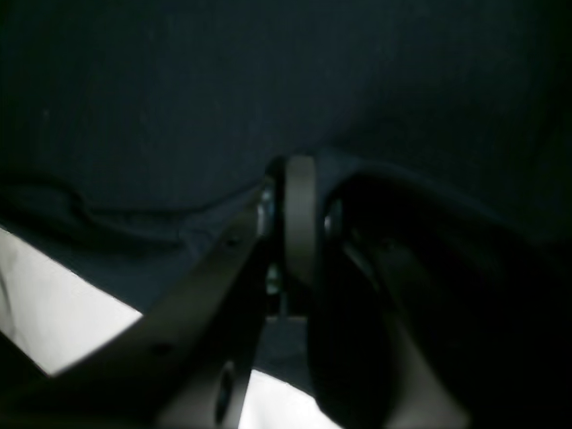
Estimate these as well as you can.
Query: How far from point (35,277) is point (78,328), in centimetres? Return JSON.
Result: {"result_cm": 10.9}
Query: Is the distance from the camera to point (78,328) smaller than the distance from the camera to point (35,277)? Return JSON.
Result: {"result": true}
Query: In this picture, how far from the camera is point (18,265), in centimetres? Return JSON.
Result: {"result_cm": 46.6}
